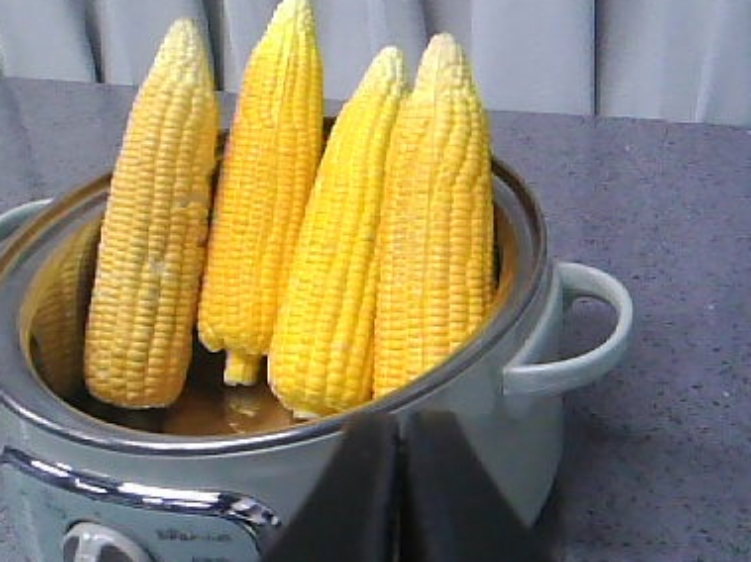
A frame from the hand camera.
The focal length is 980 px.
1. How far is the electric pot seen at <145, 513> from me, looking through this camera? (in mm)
328 mm
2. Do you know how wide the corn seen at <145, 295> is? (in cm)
4.4 cm
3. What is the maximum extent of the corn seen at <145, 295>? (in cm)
18.0 cm
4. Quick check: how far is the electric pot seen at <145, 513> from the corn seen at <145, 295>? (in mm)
136 mm
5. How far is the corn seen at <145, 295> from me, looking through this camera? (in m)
0.443 m
